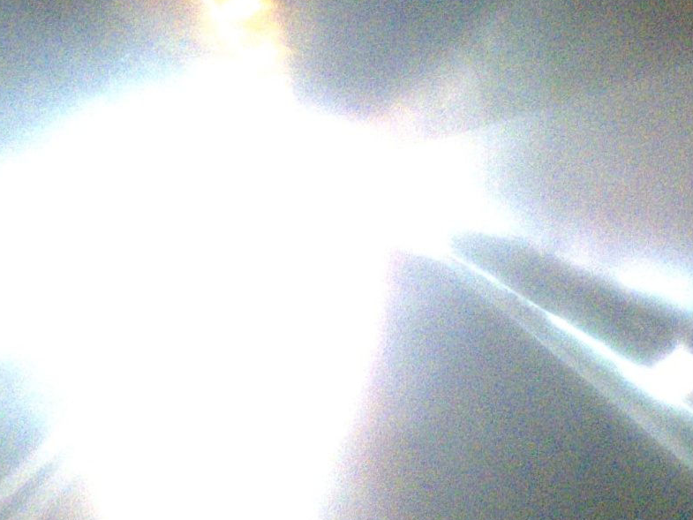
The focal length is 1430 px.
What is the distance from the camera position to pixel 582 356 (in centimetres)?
1233

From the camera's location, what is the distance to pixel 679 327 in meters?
12.9

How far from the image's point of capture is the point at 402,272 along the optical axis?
2973cm

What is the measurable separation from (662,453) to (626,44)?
10.4 metres

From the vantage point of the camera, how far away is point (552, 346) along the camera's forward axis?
13.3m

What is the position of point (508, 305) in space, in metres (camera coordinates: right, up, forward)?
(1.96, -0.51, 17.26)

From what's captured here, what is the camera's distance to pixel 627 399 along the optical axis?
9983 mm

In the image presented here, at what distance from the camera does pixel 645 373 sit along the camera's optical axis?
1003cm

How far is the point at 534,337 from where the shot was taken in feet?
46.3

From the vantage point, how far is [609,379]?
425 inches

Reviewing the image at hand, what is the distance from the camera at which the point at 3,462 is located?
296 inches

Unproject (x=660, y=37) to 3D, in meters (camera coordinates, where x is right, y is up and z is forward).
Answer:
(3.67, 2.47, 16.45)

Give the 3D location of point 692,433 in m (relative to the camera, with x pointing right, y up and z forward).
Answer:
(2.01, -0.96, 8.29)
